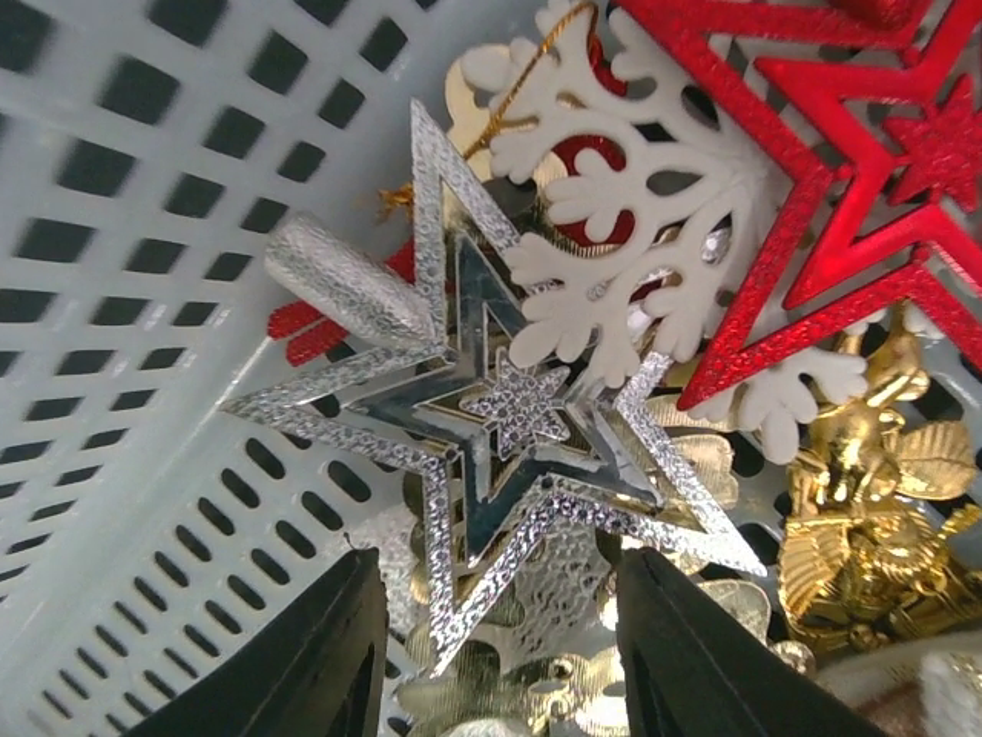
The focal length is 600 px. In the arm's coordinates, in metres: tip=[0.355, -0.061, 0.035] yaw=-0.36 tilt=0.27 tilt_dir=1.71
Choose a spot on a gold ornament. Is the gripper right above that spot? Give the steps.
Gold ornament: pixel (870, 579)
Spot straight below the gripper: (505, 566)
Gap right in the picture ~ 0.060 m
Gap up in the picture ~ -0.003 m
Picture right, in the arm's axes = (cos(yaw), sin(yaw)) = (cos(-0.36), sin(-0.36)) = (0.936, -0.352)
Picture up, in the arm's axes = (-sin(yaw), cos(yaw)) = (0.352, 0.936)
Move = gap right * picture right + gap up * picture up = 0.060 * (0.936, -0.352) + (-0.003) * (0.352, 0.936) = (0.055, -0.024) m
New position = tip + move = (0.355, -0.061) + (0.055, -0.024) = (0.410, -0.085) m
Length of the move = sqrt(0.055**2 + (-0.024)**2) = 0.060 m
Lined up (within 0.02 m)? 0.060 >= 0.02, so no
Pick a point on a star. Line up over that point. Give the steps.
Star: pixel (519, 403)
Spot straight below the gripper: (505, 566)
Gap right in the picture ~ 0.001 m
Gap up in the picture ~ 0.027 m
Picture right, in the arm's axes = (cos(yaw), sin(yaw)) = (cos(-0.36), sin(-0.36)) = (0.936, -0.352)
Picture up, in the arm's axes = (-sin(yaw), cos(yaw)) = (0.352, 0.936)
Move = gap right * picture right + gap up * picture up = 0.001 * (0.936, -0.352) + 0.027 * (0.352, 0.936) = (0.010, 0.025) m
New position = tip + move = (0.355, -0.061) + (0.010, 0.025) = (0.365, -0.036) m
Length of the move = sqrt(0.010**2 + 0.025**2) = 0.027 m
Lined up before the move (within 0.02 m)? 0.027 >= 0.02, so no
